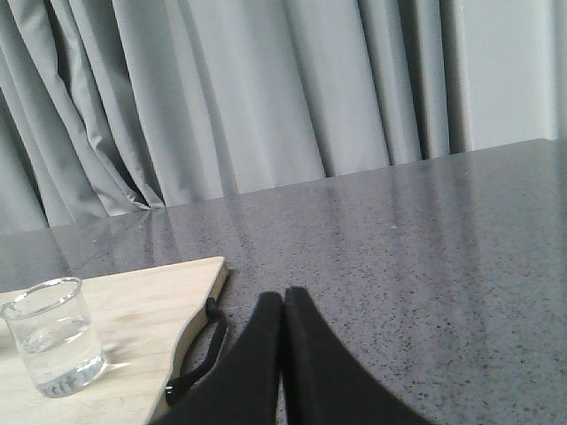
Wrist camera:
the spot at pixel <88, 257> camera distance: 60.1 centimetres
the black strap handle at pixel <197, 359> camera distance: 31.3 centimetres
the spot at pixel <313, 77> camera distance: 71.9 centimetres
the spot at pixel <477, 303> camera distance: 31.1 centimetres
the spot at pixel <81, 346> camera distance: 28.8 centimetres
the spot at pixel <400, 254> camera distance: 41.1 centimetres
